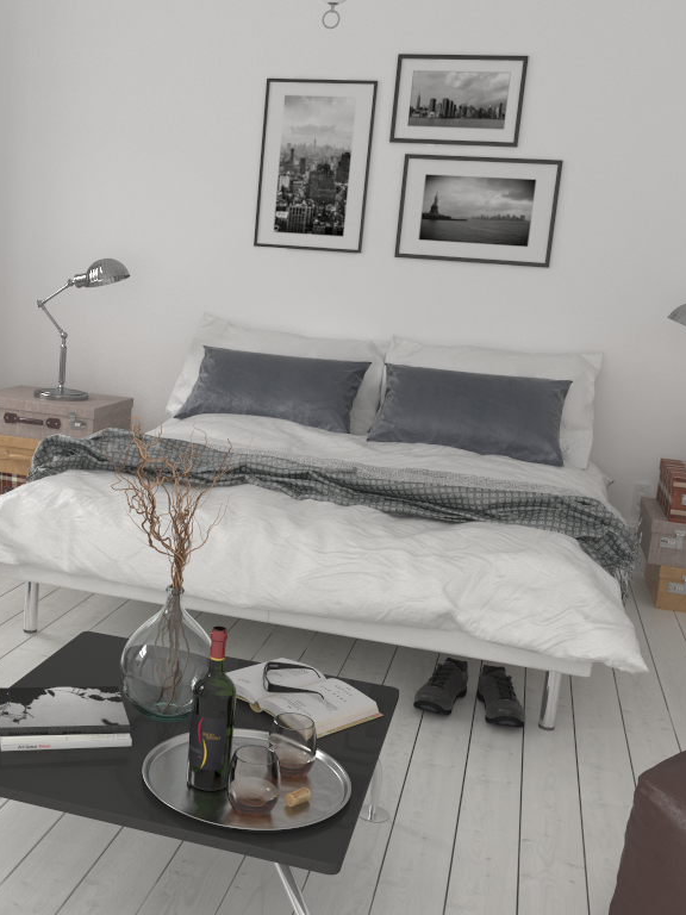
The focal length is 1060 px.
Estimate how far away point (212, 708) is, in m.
1.91
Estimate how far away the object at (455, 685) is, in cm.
317.4
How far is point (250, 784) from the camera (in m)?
1.83
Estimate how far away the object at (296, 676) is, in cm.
237.4
